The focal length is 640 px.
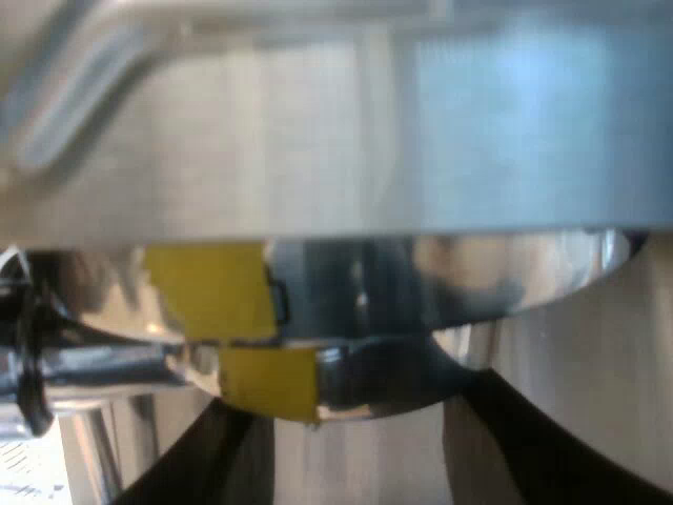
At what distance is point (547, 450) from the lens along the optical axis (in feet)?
0.25

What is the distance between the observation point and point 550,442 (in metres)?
0.08

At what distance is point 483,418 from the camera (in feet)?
0.28

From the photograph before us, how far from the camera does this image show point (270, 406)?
87 mm

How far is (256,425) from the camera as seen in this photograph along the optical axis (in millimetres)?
93

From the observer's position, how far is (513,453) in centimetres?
7.7

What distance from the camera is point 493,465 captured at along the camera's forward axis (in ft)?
0.27

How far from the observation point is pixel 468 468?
0.10 m

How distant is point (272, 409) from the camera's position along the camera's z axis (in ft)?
0.29
